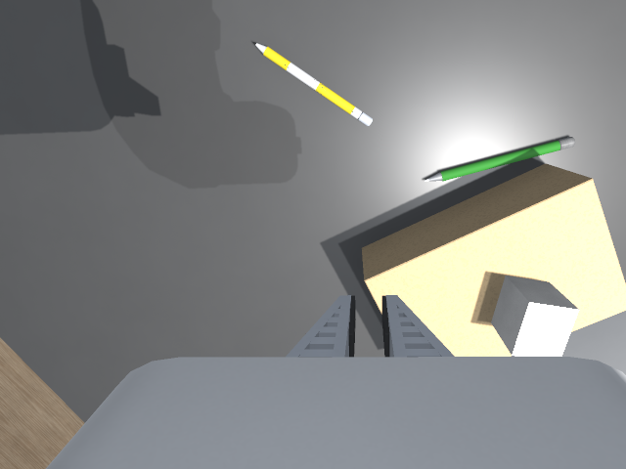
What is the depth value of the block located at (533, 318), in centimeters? 26.9
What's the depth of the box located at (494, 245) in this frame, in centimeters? 30.2
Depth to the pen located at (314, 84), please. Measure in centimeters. 34.4
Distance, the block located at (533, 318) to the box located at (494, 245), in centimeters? 6.0
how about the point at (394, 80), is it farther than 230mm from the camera yes
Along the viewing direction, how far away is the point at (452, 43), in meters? 0.331
